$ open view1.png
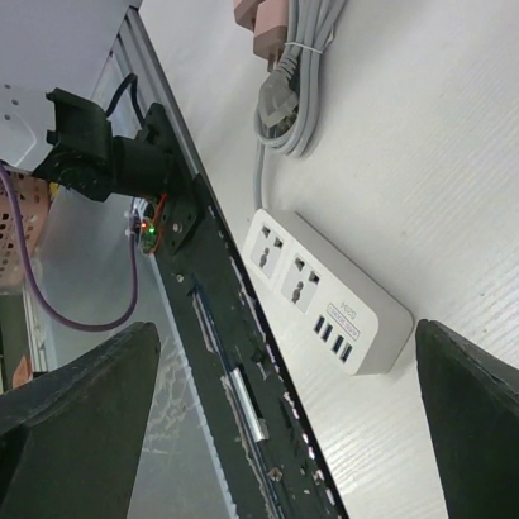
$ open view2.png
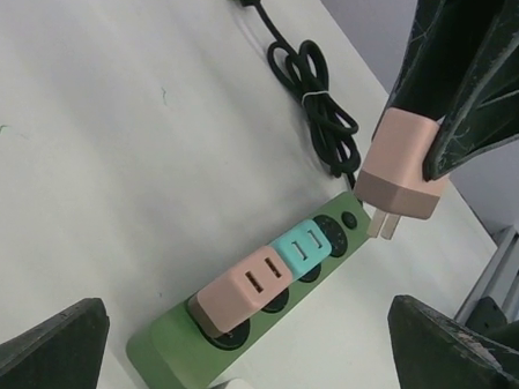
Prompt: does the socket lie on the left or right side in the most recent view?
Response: left

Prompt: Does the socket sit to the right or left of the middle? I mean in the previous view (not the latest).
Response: right

